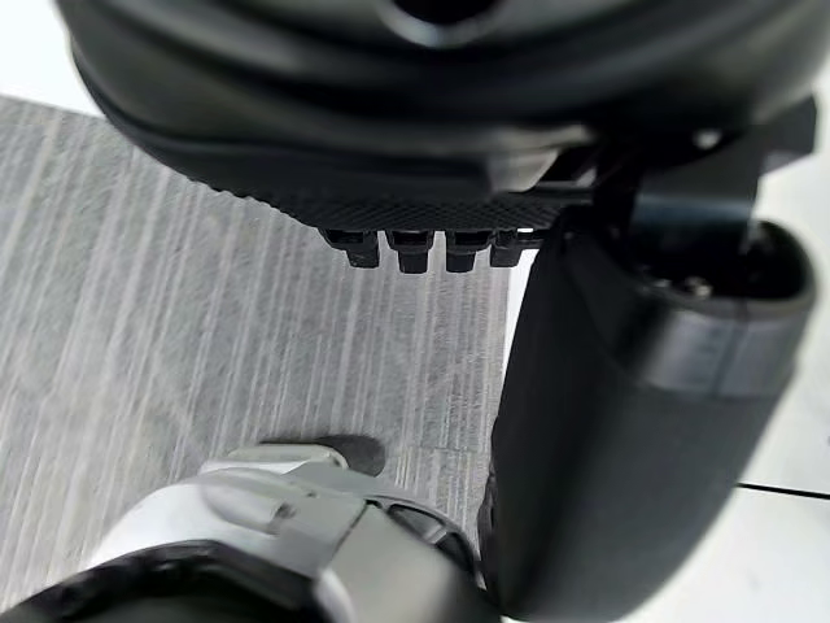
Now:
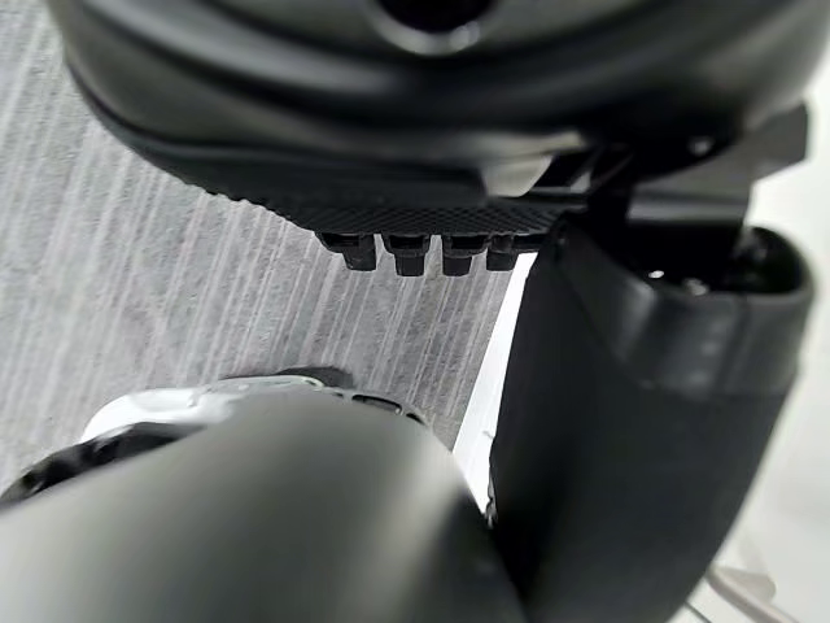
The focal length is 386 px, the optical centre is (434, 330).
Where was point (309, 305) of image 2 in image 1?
[332, 372]
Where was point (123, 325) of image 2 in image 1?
[146, 430]
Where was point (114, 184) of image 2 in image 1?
[126, 293]
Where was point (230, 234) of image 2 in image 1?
[246, 320]
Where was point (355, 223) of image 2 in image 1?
on the gripper
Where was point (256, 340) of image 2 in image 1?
[285, 416]
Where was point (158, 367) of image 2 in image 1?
[187, 467]
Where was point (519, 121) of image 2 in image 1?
on the gripper
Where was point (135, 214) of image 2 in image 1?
[150, 318]
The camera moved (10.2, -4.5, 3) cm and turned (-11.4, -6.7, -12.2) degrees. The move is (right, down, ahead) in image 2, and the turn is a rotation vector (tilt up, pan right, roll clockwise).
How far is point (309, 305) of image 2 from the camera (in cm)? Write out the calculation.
Same point in image 1: (332, 372)
Lens distortion: small
Corrected for the turn = (332, 372) rotated by (11.4, 6.7, 12.2) degrees = (380, 278)
Disparity in x = 380 - 309 = 71 px
Pixels from centre = 380 - 434 = -54 px
Depth = (focal length · move right - pixels from centre · move ahead) / disparity = (386 · 10.2 - (-54) · 3) / 71 = (3937.2 - (-162)) / 71 = 4099.2 / 71 = 57.7 cm
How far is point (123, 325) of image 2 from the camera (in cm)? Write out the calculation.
Same point in image 1: (146, 430)
Lens distortion: small
Corrected for the turn = (146, 430) rotated by (11.4, 6.7, 12.2) degrees = (209, 295)
Disparity in x = 209 - 123 = 86 px
Pixels from centre = 209 - 434 = -225 px
Depth = (focal length · move right - pixels from centre · move ahead) / disparity = (386 · 10.2 - (-225) · 3) / 86 = (3937.2 - (-675)) / 86 = 4612.2 / 86 = 53.6 cm
